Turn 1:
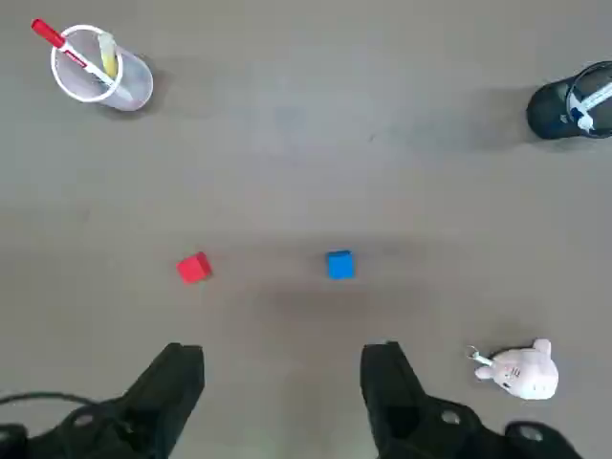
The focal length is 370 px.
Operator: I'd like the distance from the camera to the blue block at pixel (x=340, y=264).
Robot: 55.3 cm
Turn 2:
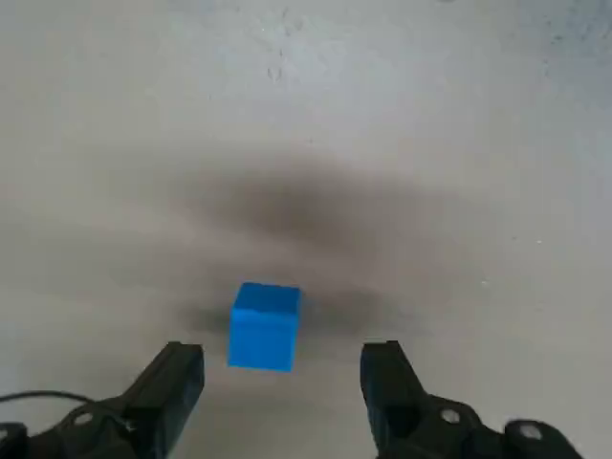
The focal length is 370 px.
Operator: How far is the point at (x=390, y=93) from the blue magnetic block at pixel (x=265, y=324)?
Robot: 13.4 cm
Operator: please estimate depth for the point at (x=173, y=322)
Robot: 22.5 cm
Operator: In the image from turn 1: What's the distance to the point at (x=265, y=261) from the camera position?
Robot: 58.9 cm
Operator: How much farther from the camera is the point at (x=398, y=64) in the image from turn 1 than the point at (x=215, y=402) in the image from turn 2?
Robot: 29.8 cm
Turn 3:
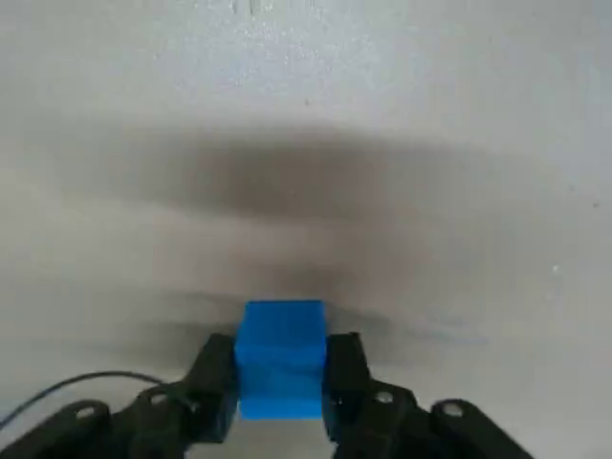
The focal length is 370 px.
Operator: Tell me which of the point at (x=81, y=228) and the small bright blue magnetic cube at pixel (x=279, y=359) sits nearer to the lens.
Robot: the small bright blue magnetic cube at pixel (x=279, y=359)
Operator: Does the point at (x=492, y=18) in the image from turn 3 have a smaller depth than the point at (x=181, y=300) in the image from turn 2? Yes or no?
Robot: yes
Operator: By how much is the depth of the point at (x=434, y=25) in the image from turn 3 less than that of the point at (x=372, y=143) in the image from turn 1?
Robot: 42.5 cm
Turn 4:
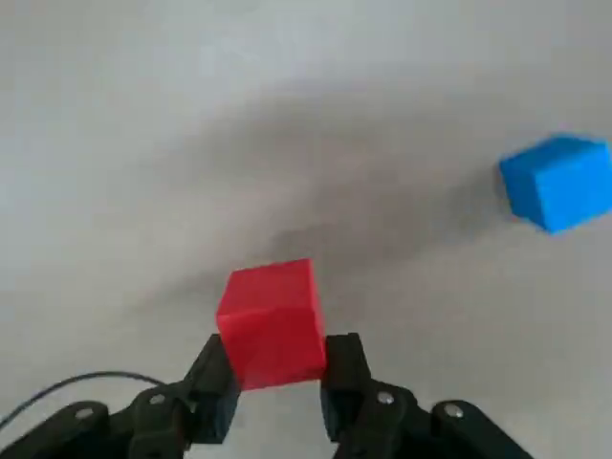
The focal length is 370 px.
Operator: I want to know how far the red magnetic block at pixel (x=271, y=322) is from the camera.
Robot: 11.3 cm
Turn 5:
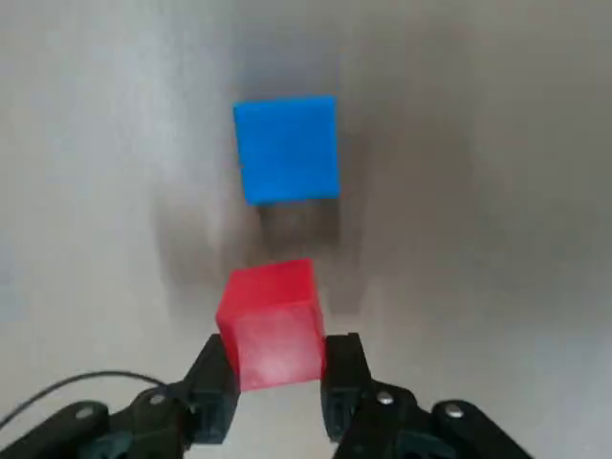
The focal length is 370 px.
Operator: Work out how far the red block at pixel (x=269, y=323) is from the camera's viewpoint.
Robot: 11.7 cm
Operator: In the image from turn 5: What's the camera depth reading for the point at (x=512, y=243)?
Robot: 18.6 cm
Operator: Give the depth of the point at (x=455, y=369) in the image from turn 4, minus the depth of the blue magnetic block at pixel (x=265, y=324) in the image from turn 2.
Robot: 7.0 cm
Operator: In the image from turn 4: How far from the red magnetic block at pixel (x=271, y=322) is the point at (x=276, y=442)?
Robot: 20.8 cm
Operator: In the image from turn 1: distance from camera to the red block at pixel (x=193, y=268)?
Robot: 55.6 cm
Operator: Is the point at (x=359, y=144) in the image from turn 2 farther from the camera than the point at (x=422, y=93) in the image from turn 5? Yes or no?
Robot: yes
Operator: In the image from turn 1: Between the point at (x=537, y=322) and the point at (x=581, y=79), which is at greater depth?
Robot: the point at (x=537, y=322)
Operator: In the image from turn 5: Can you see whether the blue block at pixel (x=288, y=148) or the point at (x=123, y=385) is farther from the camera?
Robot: the point at (x=123, y=385)
